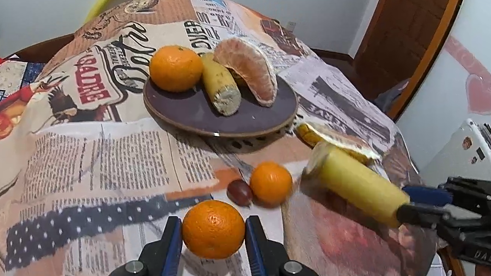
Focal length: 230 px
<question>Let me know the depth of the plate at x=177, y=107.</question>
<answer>11 in.</answer>
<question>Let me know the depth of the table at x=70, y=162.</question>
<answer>7 in.</answer>
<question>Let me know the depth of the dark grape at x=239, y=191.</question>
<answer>8 in.</answer>
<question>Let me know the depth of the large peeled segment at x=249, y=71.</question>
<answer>11 in.</answer>
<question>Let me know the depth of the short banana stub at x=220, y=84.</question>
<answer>10 in.</answer>
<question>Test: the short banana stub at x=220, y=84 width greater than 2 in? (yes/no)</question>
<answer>No.</answer>
